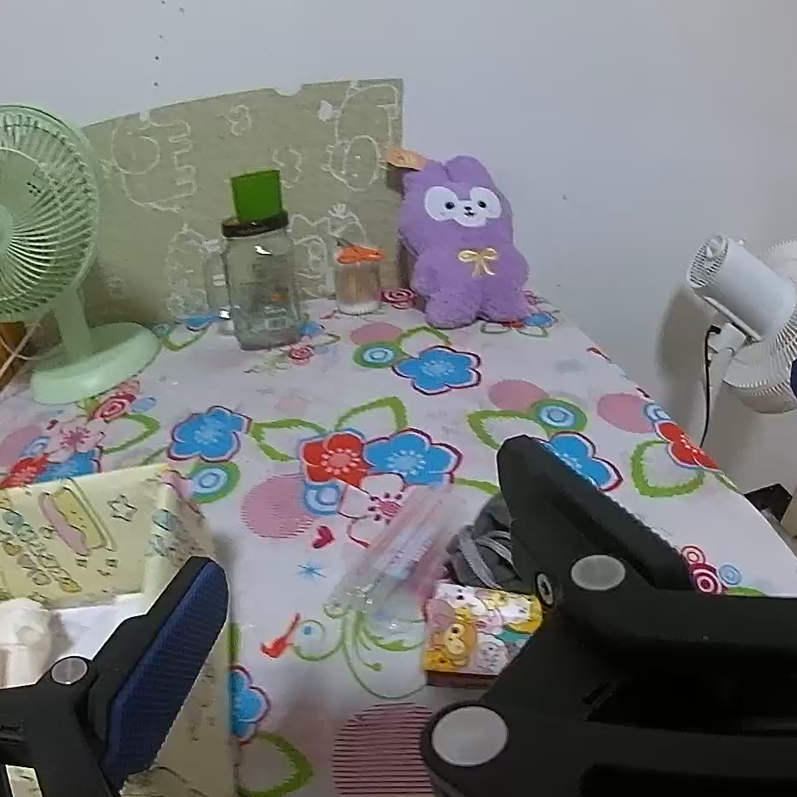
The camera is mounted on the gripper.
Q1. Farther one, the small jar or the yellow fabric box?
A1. the small jar

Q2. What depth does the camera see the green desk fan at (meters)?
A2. 0.328 m

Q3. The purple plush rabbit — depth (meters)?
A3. 0.549 m

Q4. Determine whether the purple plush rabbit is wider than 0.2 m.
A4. no

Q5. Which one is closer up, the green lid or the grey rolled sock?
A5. the grey rolled sock

